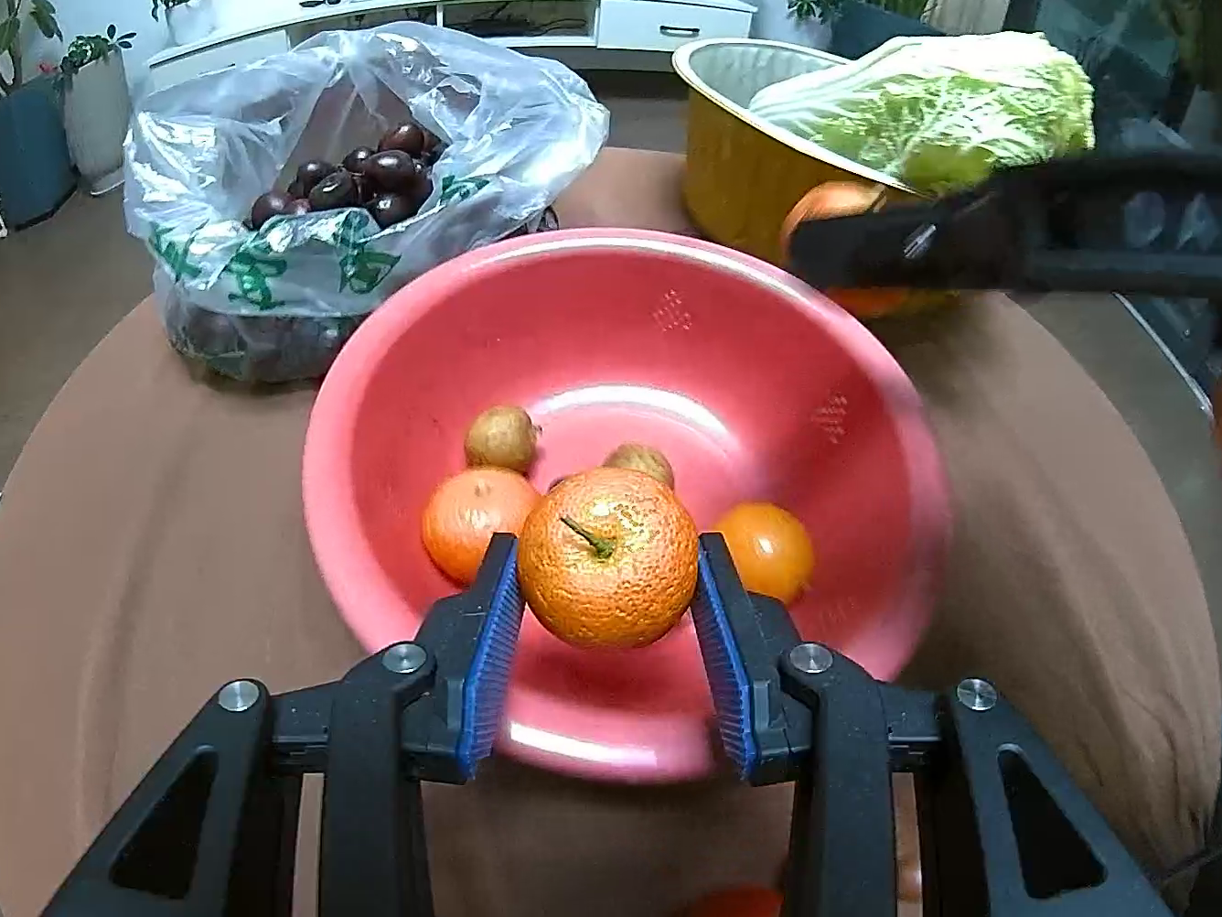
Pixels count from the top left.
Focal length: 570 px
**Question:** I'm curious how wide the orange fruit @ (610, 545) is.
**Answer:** 3.5 centimetres.

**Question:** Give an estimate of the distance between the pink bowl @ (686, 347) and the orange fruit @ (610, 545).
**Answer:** 14.8 centimetres.

